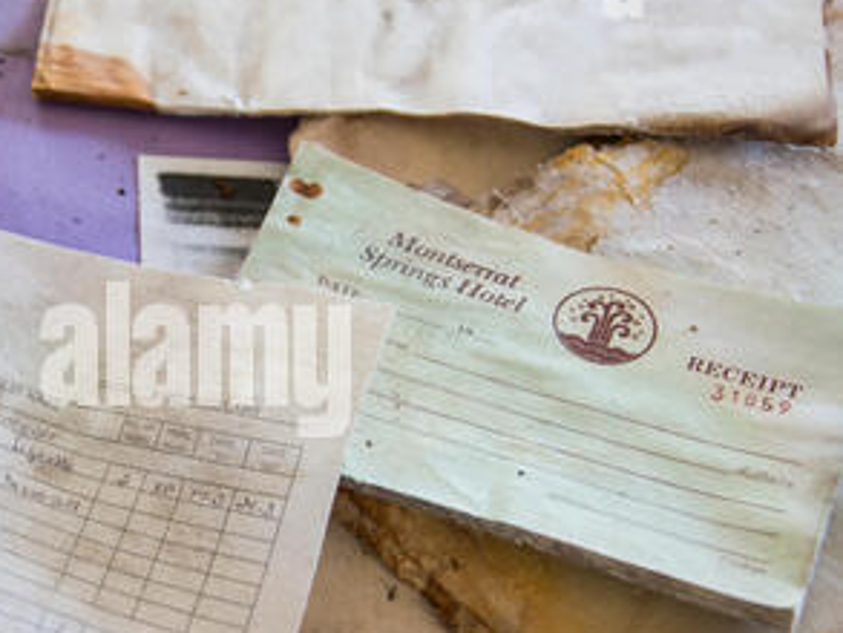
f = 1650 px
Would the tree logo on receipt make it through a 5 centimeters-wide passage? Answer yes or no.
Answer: Yes
